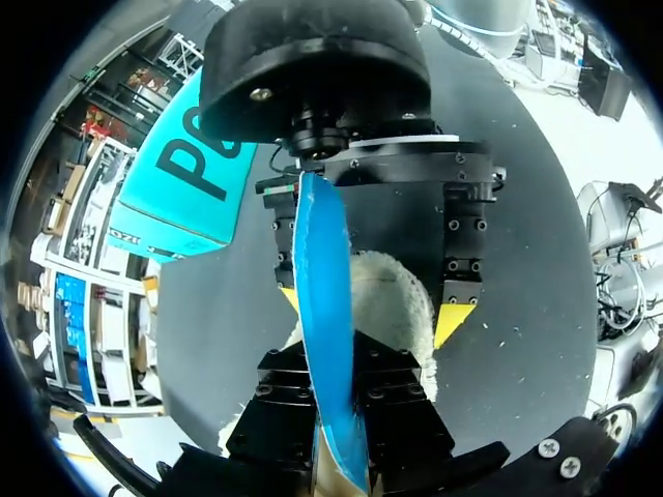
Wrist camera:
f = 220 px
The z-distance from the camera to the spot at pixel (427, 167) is 3in.
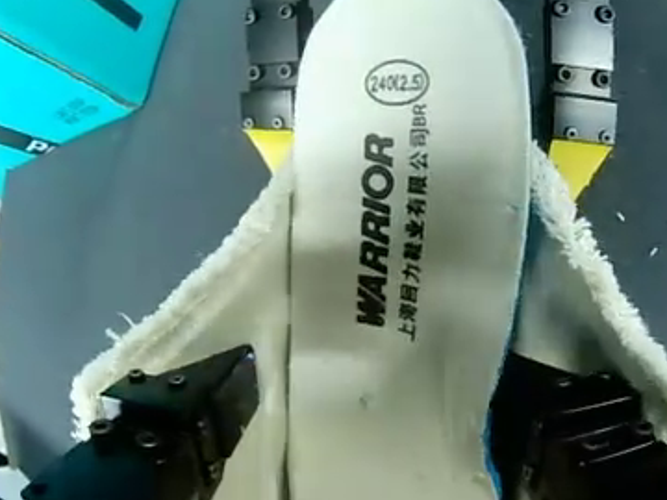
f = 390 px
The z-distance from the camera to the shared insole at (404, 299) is 4in.
